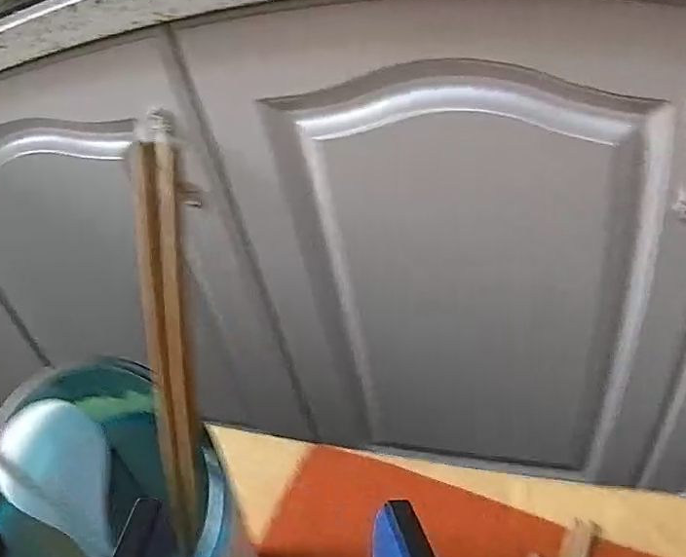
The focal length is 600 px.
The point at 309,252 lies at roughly 585 mm from the camera.
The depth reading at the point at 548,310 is 547 mm.
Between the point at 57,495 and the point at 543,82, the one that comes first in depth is the point at 57,495.
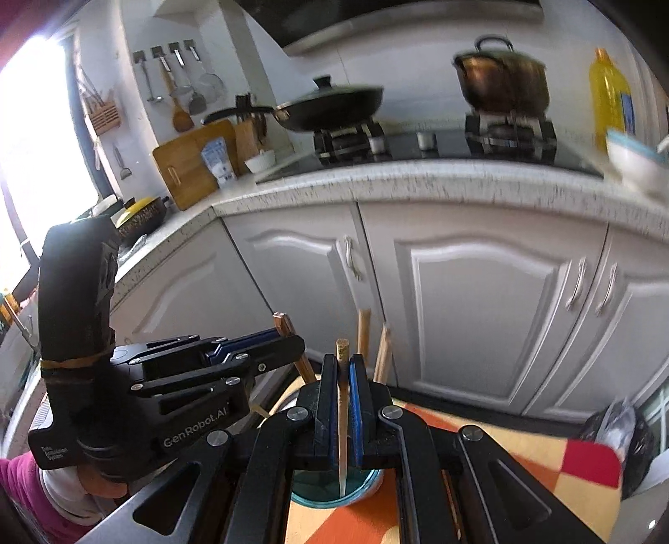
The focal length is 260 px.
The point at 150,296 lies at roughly 532 mm from the camera.
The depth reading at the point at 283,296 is 802 mm.
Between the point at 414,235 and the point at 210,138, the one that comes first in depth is the point at 414,235.
